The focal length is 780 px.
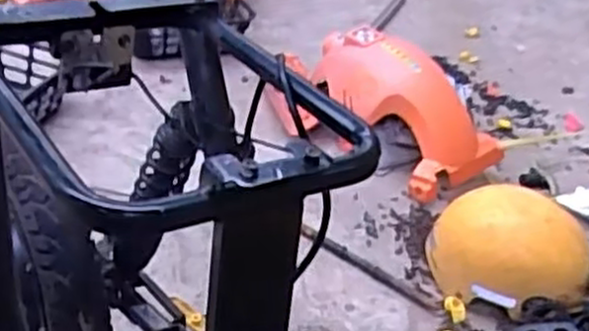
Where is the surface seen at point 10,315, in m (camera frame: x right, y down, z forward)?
(-0.205, 0.109, 0.552)

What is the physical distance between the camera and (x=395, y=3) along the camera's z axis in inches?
90.13

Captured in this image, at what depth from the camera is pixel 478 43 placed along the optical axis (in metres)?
2.111

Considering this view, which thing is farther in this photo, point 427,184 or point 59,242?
point 427,184

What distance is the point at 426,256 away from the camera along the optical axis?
1.276m

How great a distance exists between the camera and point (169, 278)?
118.4 centimetres

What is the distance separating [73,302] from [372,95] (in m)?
0.850

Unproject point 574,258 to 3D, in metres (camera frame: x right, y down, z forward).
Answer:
(0.408, 0.134, 1.210)

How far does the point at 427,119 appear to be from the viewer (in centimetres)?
153.9

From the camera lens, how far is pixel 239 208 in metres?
0.432

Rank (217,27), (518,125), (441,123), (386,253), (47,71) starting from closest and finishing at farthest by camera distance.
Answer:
(217,27) < (47,71) < (386,253) < (441,123) < (518,125)

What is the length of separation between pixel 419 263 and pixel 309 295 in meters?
0.205

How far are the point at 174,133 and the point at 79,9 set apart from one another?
15.1 cm

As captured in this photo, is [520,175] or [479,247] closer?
[479,247]

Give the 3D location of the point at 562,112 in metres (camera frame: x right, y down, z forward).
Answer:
(0.600, -0.123, 1.831)

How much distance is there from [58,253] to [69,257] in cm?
1.2

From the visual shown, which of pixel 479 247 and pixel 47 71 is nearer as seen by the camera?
pixel 47 71

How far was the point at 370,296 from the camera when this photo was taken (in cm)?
122.4

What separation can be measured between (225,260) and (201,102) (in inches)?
9.26

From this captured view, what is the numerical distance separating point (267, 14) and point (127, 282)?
1.238 m

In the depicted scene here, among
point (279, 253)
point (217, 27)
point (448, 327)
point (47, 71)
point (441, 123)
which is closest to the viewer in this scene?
point (279, 253)

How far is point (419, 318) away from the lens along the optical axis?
120.5cm

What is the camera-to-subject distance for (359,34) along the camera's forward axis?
5.299ft
